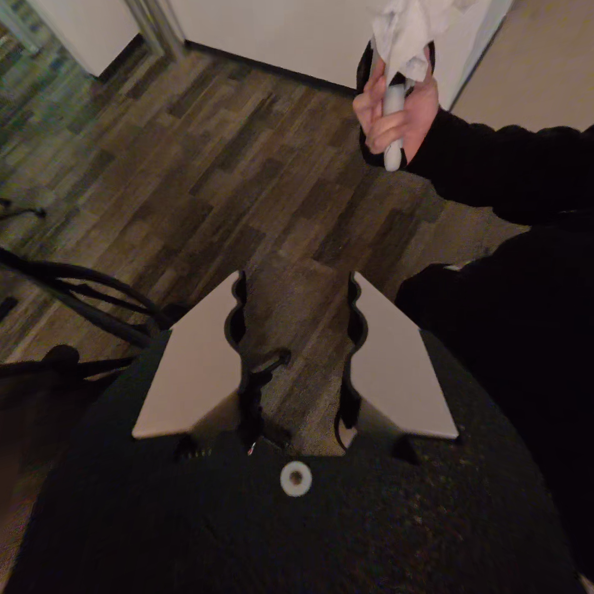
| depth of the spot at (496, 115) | 1.59 metres |
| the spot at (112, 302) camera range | 1.01 metres |
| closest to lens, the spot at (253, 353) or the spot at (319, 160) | The spot at (253, 353) |
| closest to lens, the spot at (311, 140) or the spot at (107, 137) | The spot at (311, 140) |
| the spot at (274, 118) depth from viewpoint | 1.89 metres |
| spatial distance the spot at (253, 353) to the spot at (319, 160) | 1.30 metres |
